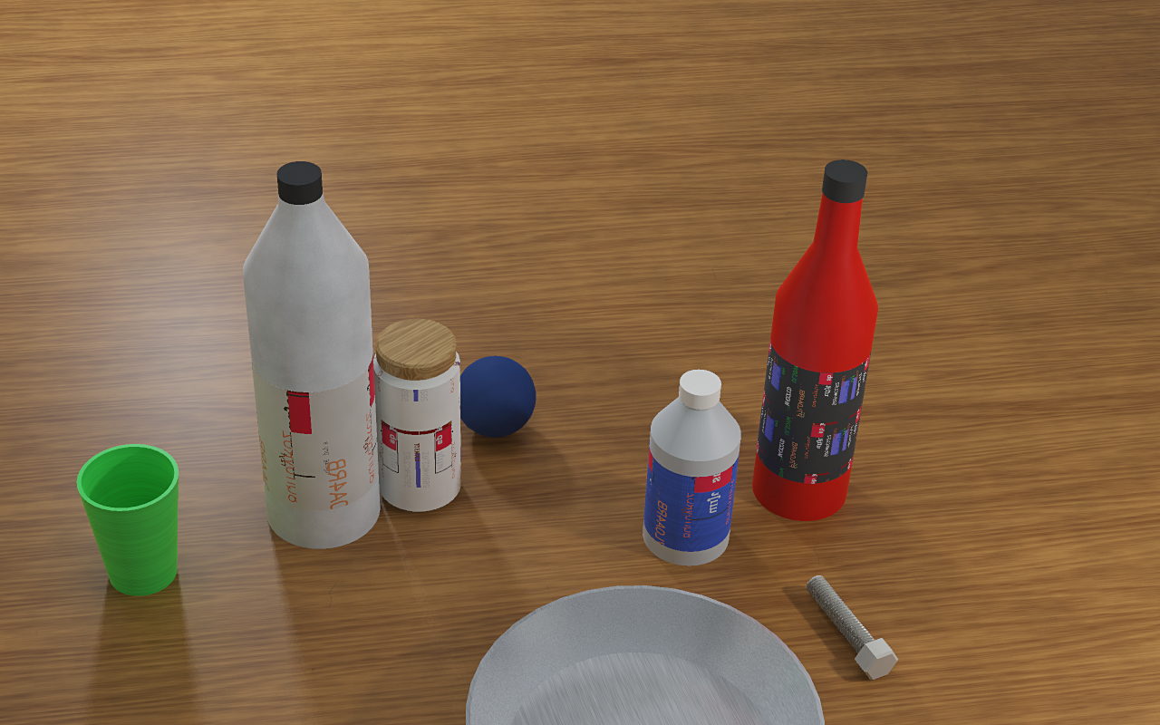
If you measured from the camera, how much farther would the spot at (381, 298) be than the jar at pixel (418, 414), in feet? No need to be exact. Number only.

1

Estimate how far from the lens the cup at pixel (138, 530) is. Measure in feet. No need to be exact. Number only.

4

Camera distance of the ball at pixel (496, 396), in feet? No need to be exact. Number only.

5

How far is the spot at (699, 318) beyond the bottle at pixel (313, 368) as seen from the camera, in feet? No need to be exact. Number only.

1

